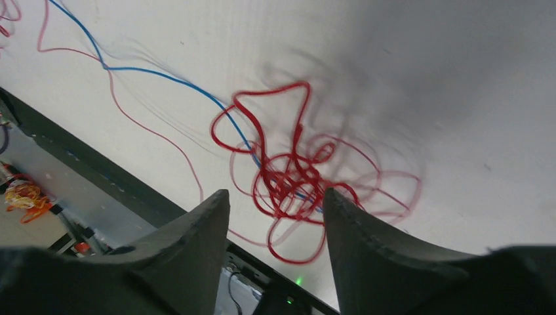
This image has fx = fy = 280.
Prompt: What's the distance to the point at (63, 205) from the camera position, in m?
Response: It's about 0.755 metres away.

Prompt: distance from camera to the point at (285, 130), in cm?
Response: 18.8 centimetres or so.

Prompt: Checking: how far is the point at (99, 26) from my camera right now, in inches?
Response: Approximately 8.4 inches.

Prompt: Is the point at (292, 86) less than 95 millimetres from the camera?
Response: No.

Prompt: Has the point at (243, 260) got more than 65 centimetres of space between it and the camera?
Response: No.

